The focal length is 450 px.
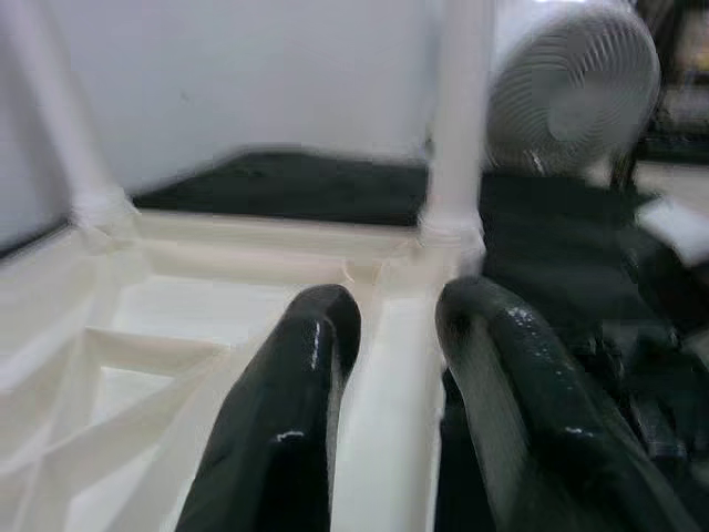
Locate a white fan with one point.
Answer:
(575, 83)

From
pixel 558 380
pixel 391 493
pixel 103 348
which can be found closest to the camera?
pixel 558 380

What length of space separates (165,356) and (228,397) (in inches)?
8.75

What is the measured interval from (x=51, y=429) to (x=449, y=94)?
0.31 meters

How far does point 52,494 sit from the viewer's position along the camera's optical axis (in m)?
0.20

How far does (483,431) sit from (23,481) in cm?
23.1

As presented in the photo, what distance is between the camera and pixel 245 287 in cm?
35.4

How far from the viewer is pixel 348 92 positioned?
833 millimetres

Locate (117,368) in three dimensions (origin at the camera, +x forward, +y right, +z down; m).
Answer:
(0.272, -0.146, 0.063)

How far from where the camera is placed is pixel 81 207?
0.40 meters

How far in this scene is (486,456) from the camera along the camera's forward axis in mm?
73

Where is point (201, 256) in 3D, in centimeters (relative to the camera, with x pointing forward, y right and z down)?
(38.0, -13.3, -0.7)

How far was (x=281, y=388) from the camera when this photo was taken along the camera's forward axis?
64mm

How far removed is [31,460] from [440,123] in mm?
309

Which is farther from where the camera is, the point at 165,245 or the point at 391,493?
the point at 165,245

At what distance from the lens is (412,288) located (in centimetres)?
31.5

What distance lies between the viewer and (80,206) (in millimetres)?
398

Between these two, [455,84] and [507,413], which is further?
[455,84]
